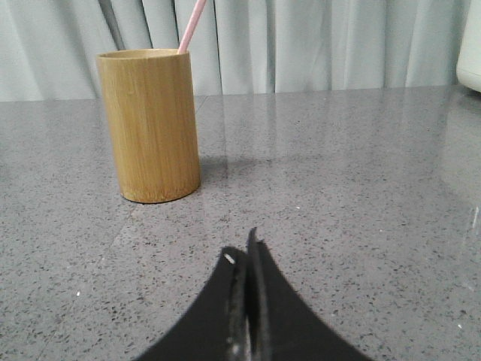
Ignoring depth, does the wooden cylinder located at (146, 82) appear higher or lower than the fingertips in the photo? higher
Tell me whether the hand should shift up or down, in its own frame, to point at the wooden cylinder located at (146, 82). up
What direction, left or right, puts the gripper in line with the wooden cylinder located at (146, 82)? left
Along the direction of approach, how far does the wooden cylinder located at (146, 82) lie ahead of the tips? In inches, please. 8.2
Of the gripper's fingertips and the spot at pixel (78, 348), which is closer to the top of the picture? the gripper's fingertips
